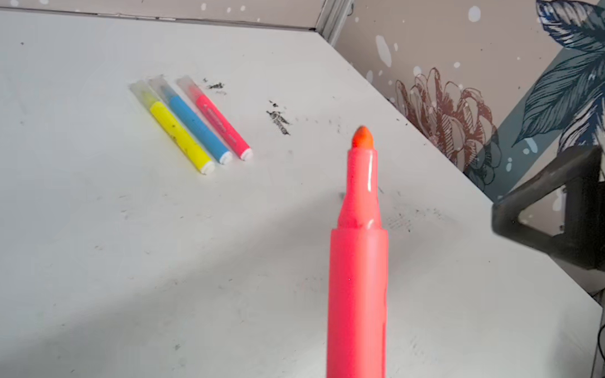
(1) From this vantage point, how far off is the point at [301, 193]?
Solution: From the lens, the point at [301, 193] is about 17.3 in away.
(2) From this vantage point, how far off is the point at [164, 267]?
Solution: From the lens, the point at [164, 267] is about 12.6 in away.
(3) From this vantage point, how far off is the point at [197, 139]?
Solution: From the lens, the point at [197, 139] is about 16.9 in away.
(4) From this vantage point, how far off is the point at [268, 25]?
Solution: From the lens, the point at [268, 25] is about 30.0 in away.
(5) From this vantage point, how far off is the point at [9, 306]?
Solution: From the lens, the point at [9, 306] is about 10.5 in away.
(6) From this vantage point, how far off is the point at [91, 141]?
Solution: From the lens, the point at [91, 141] is about 14.9 in away.
